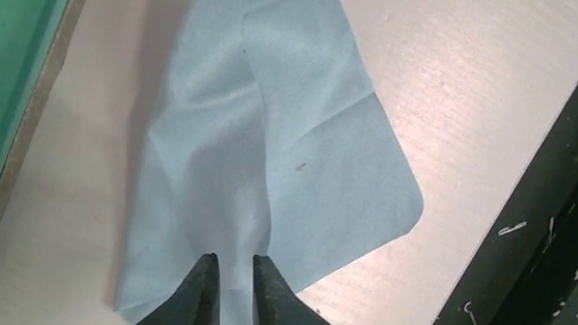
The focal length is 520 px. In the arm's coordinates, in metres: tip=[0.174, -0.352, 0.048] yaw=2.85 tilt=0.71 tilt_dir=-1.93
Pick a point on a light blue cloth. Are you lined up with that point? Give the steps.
Light blue cloth: pixel (277, 179)
Spot straight below the gripper: (229, 239)
Gap right in the image ≈ 0.017 m
Gap up in the image ≈ 0.021 m
Image right, in the arm's axes = (cos(yaw), sin(yaw)) = (cos(2.85), sin(2.85)) = (-0.958, 0.287)
Image up, in the arm's axes = (-sin(yaw), cos(yaw)) = (-0.287, -0.958)
Move = gap right · image right + gap up · image up = 0.017 · (-0.958, 0.287) + 0.021 · (-0.287, -0.958) = (-0.022, -0.015) m
New position = tip + move = (0.174, -0.352) + (-0.022, -0.015) = (0.152, -0.367) m
Distance to move = √((-0.022)² + (-0.015)²) = 0.027 m
Lined up (within 0.02 m)? 0.027 ≥ 0.02, so no
